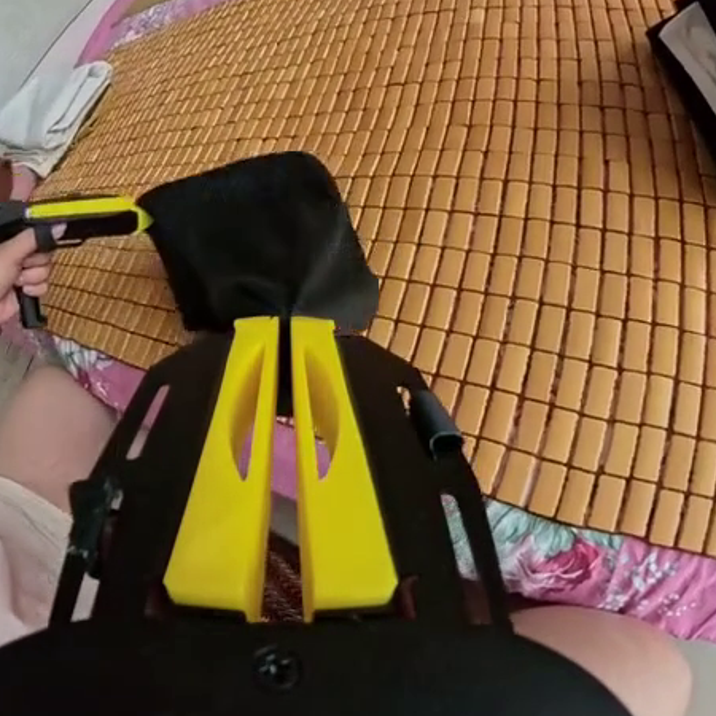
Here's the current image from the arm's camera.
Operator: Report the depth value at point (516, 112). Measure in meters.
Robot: 0.373 meters
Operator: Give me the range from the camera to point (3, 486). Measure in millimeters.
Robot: 335 millimeters
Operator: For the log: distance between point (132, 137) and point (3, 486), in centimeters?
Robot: 57.2 centimeters
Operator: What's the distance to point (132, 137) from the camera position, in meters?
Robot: 0.611 meters
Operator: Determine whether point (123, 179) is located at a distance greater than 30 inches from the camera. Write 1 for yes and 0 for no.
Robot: 0
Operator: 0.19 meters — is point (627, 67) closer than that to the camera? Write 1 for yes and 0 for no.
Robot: 0
